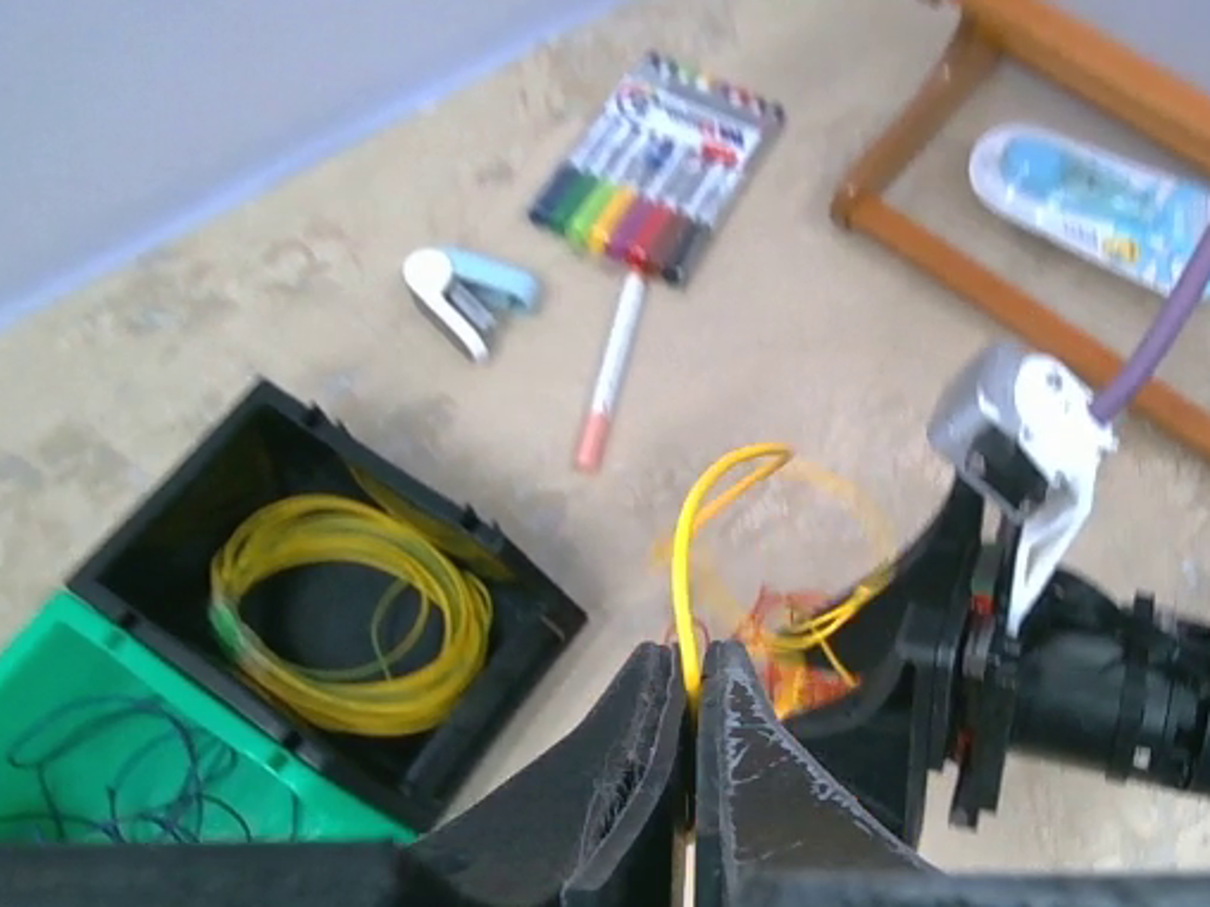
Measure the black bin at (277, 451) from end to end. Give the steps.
Actual size ≈ 18.1 cm
Endpoints: (169, 476), (504, 720)
Size in pixels = √((504 − 169)² + (720 − 476)²) = 414 px
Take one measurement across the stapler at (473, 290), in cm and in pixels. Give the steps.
Actual size ≈ 5.3 cm
Endpoints: (428, 248), (501, 317)
Size in pixels = √((501 − 428)² + (317 − 248)²) = 100 px
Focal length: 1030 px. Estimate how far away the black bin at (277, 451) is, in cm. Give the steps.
Distance from the camera = focal length × actual size ÷ size in pixels = 1030 × 18.1 ÷ 414 = 45.0 cm
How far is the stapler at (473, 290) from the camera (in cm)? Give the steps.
Distance from the camera = focal length × actual size ÷ size in pixels = 1030 × 5.3 ÷ 100 = 54.6 cm
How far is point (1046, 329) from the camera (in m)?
0.560
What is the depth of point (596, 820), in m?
0.081
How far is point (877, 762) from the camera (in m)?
0.327
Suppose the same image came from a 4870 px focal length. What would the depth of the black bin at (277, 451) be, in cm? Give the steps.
Distance from the camera = focal length × actual size ÷ size in pixels = 4870 × 18.1 ÷ 414 = 212.9 cm
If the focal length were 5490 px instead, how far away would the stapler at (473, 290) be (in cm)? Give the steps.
Distance from the camera = focal length × actual size ÷ size in pixels = 5490 × 5.3 ÷ 100 = 291.0 cm
